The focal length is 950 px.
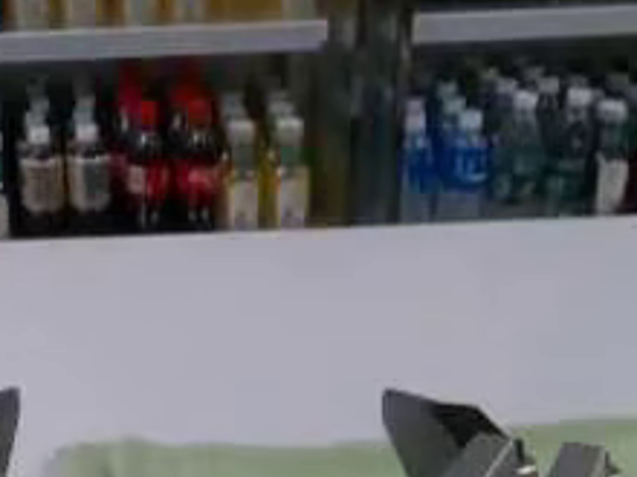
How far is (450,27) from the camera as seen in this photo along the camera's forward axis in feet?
4.391

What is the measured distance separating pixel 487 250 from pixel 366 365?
135 millimetres

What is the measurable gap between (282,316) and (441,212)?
1026 mm

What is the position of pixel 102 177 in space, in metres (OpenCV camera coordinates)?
(-0.307, -0.085, 1.317)

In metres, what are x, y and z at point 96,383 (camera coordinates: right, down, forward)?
(-0.097, 0.063, 0.410)

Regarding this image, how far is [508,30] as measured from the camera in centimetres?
136.3

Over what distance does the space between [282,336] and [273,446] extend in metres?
0.078

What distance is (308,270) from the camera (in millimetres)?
513

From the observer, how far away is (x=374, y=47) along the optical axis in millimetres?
1249

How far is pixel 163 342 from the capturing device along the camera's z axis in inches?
17.42

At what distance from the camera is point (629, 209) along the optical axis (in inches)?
60.87

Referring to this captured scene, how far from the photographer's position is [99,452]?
0.371 m

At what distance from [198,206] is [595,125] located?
59.5cm

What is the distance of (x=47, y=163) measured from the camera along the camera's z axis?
128.7 cm

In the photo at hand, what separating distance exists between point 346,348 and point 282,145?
3.082 feet

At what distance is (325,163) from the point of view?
1.409m

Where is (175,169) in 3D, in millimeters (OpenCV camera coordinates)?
(-209, -100, 1355)

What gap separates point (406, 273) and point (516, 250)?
7.1 cm
